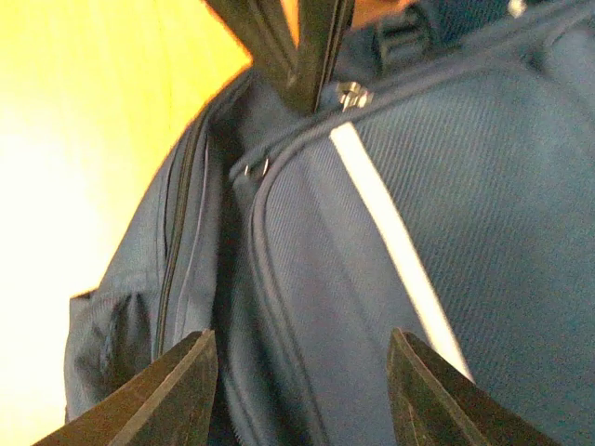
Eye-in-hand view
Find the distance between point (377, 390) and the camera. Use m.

~0.151m

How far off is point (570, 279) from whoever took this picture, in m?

~0.161m

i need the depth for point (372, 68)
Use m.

~0.209m

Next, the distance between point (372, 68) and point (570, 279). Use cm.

~14.7cm

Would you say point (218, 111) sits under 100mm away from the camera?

no

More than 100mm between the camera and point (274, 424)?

yes

